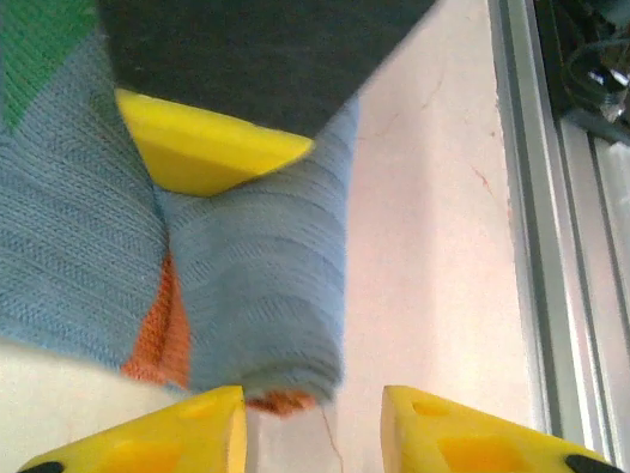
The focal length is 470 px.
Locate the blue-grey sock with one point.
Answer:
[259,274]

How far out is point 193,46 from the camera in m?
0.07

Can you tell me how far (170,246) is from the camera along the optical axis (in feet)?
0.36

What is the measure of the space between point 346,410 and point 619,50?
0.908 feet

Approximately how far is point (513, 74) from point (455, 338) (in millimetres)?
149

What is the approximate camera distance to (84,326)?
101 millimetres

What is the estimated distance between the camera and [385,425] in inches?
3.52

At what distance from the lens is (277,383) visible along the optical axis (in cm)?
8.5

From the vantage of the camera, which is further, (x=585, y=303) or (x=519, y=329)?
(x=585, y=303)

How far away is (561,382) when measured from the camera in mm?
184

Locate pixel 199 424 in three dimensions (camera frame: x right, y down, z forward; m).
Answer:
(-0.019, 0.030, 0.075)

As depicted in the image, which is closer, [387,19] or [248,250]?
[387,19]

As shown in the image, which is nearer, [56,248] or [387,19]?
[387,19]

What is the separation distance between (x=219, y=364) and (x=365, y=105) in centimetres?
11.5

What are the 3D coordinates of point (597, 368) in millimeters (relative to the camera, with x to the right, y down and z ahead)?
(118, 55, 198)

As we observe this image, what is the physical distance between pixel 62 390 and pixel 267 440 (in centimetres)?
4.9

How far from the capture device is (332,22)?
2.63 inches

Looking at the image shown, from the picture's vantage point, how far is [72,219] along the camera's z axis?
103mm
